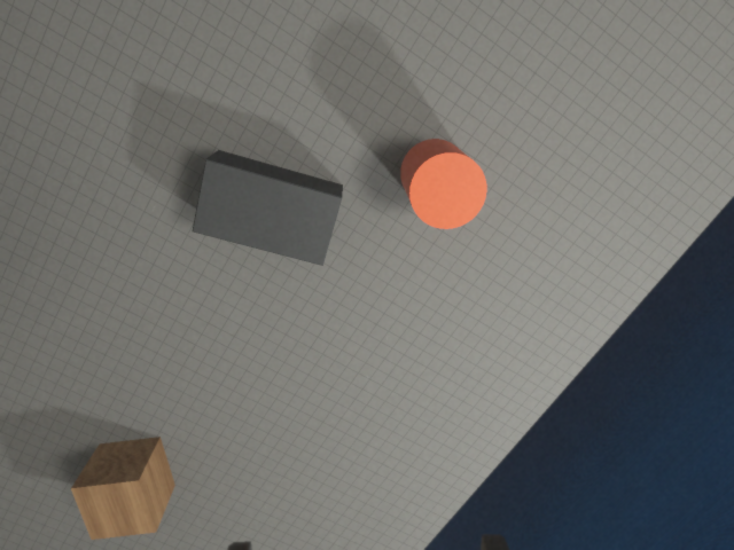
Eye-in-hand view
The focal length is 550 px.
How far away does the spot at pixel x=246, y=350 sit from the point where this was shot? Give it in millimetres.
472
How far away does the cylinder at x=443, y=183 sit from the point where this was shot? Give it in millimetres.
358
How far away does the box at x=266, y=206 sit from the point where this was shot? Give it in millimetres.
383
